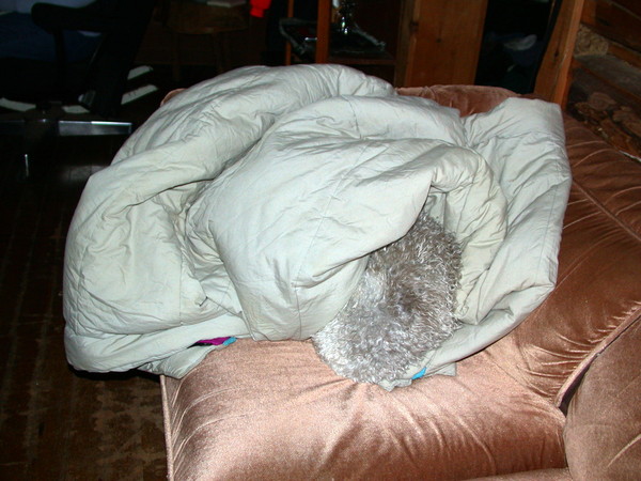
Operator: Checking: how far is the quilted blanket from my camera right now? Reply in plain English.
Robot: Close to 5.4 feet.
